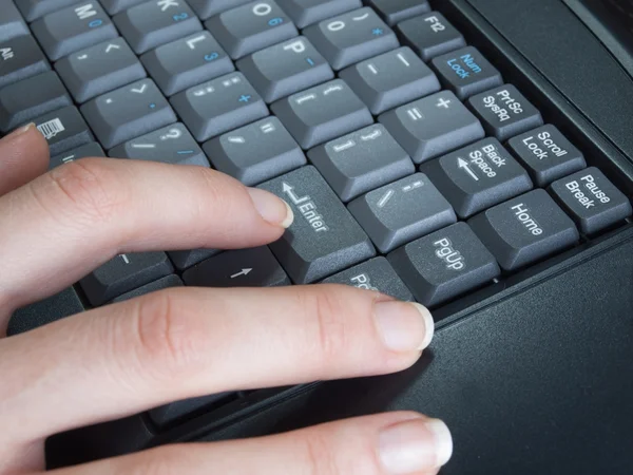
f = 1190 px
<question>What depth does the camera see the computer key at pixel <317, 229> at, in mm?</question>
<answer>207 mm.</answer>
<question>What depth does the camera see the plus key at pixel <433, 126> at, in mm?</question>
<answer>217 mm.</answer>
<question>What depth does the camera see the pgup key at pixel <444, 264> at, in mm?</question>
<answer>201 mm.</answer>
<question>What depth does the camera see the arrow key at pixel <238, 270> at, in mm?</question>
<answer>205 mm.</answer>
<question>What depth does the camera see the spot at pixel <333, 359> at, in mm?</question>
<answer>188 mm.</answer>
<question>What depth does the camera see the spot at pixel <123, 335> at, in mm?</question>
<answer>183 mm.</answer>
